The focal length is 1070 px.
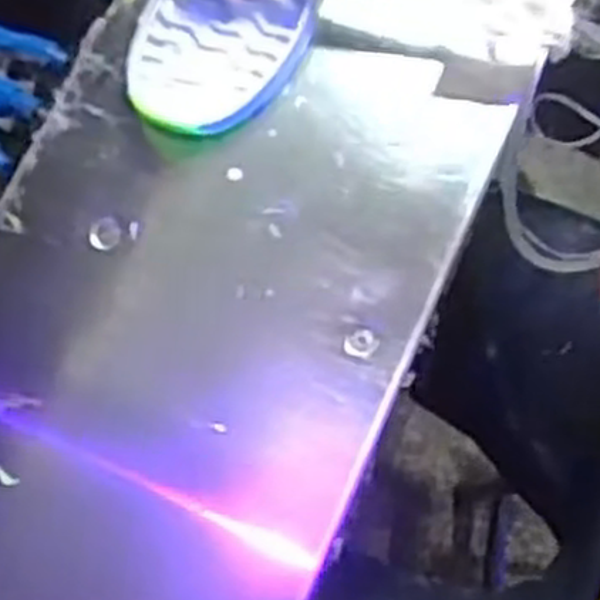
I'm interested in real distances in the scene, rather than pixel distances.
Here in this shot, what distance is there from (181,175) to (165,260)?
5.0cm

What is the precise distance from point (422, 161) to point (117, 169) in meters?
0.17

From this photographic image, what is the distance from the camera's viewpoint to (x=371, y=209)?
57.6 cm

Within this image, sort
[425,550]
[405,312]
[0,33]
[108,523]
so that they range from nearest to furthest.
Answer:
[405,312], [0,33], [108,523], [425,550]

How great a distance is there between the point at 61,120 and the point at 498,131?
0.24 metres

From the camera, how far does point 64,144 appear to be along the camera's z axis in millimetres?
597

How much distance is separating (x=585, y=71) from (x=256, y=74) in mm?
195

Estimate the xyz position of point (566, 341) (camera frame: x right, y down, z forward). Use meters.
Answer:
(0.169, 0.027, 0.677)

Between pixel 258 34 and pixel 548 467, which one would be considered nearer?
pixel 258 34

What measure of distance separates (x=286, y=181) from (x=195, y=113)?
0.207 ft

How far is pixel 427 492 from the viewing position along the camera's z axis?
3.941ft

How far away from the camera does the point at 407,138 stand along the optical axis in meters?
0.58

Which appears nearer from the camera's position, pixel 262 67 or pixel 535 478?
pixel 262 67

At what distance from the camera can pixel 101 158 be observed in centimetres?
59.1

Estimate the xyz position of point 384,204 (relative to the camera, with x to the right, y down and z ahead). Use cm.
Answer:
(4.6, -5.2, 57.8)

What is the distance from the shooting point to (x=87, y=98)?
0.60 meters

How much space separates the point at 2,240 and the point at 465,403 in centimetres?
34.2

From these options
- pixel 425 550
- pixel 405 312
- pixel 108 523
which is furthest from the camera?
pixel 425 550

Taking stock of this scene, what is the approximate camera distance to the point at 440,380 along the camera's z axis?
0.76 m

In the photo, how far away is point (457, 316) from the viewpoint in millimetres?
726

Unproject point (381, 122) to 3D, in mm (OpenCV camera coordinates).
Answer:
(45, -97, 587)

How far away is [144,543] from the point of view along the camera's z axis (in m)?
0.82

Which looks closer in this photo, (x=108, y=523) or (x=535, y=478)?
(x=535, y=478)
